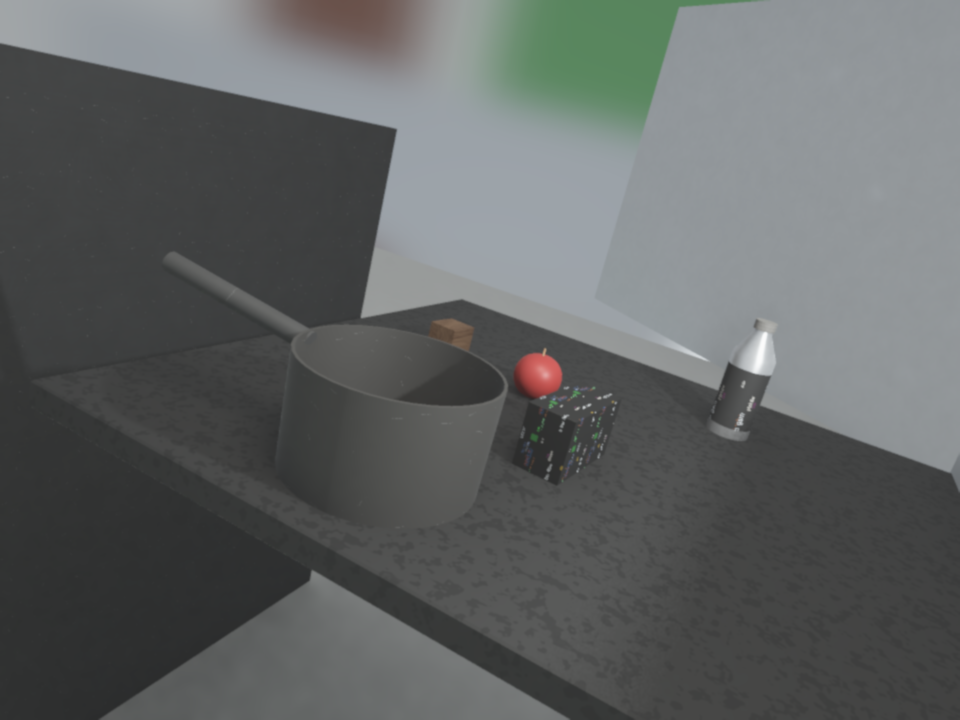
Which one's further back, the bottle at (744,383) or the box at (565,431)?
The bottle
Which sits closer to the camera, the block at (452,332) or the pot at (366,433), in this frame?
The pot
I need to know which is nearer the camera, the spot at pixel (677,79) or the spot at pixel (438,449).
The spot at pixel (438,449)
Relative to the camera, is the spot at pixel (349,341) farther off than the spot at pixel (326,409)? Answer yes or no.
Yes
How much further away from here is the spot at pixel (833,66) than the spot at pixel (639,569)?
152.9 inches
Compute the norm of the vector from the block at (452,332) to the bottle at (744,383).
16.7 inches
